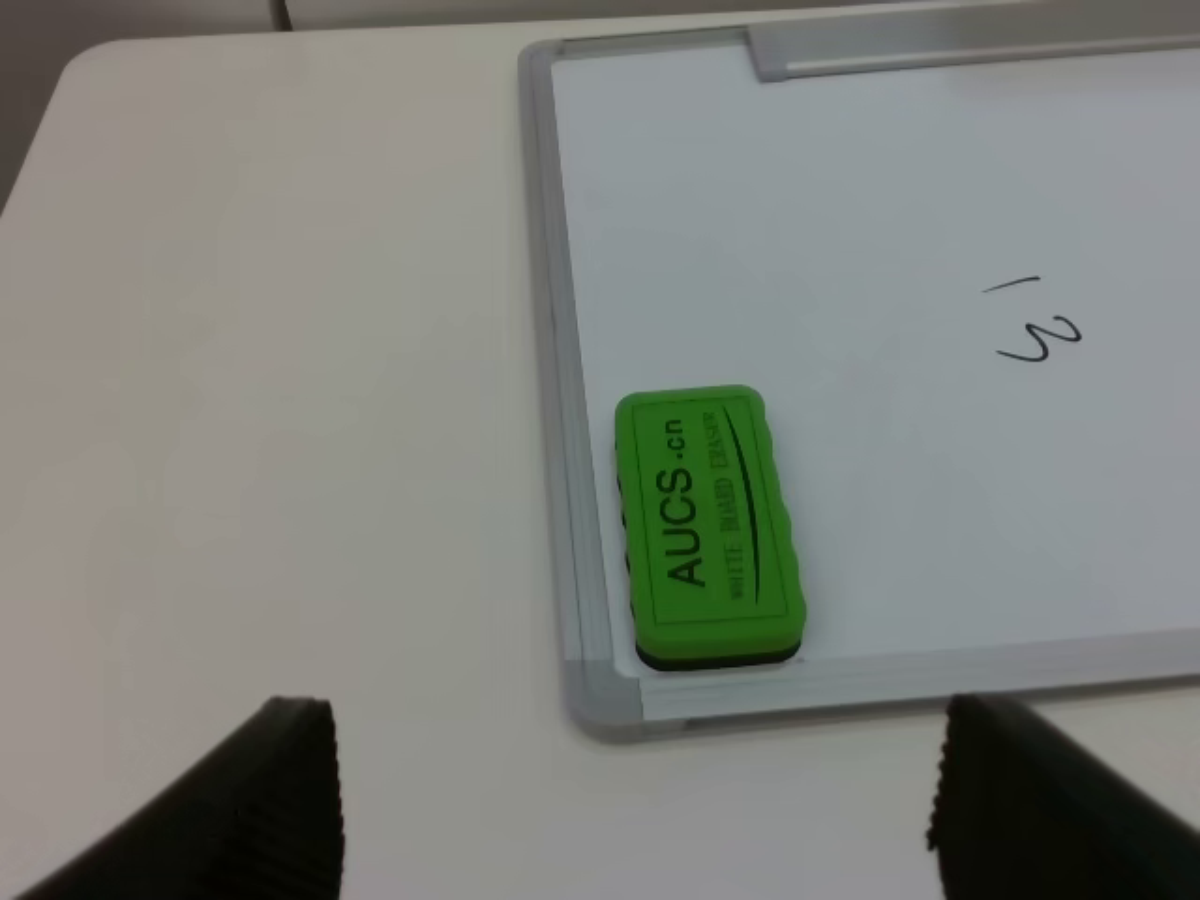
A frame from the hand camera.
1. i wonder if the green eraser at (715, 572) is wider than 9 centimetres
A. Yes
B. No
B.
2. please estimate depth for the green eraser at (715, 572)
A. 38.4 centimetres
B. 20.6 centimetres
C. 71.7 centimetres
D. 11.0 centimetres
A.
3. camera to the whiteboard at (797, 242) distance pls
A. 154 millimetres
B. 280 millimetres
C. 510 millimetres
C.
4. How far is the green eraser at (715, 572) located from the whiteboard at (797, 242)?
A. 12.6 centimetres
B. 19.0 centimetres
B.
